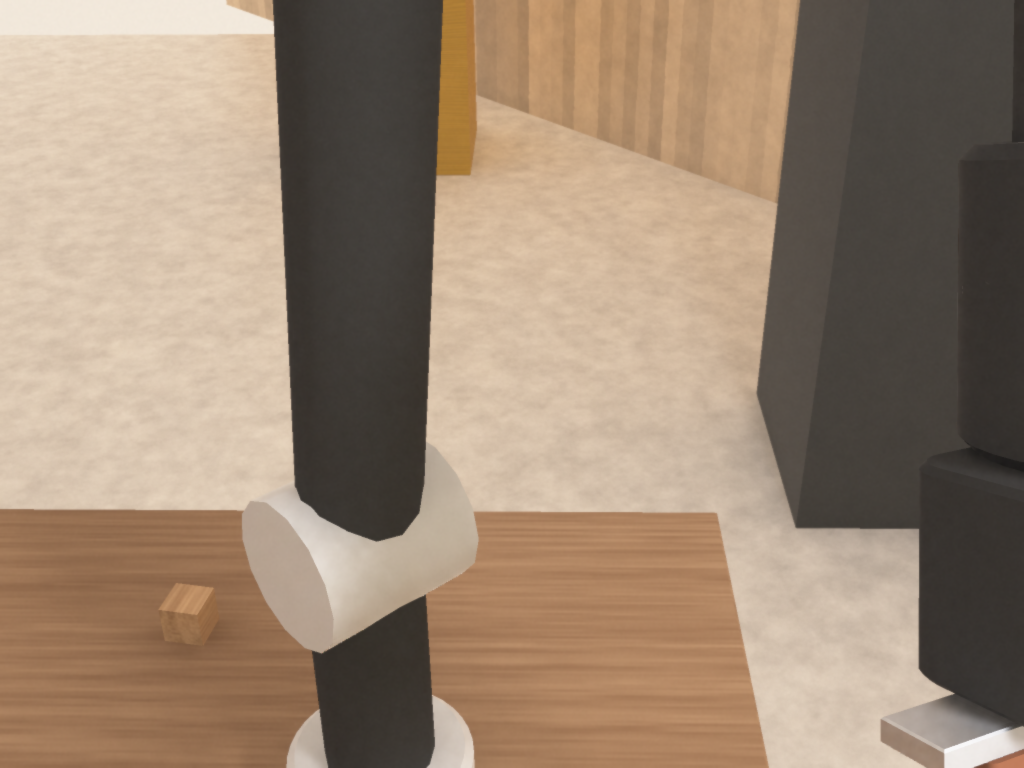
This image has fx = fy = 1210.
Q: Guess how far the spot at (x=531, y=123) is from the lens.
A: 386.9 cm
Q: Depth estimate for the block located at (x=189, y=614), please.
A: 66.6 cm
Q: Which one is more distant from the lens: the spot at (x=430, y=742) or the spot at (x=679, y=464)?
A: The spot at (x=679, y=464)
Q: Depth-wise, the spot at (x=363, y=510) or the spot at (x=834, y=601): which comes first?
A: The spot at (x=363, y=510)
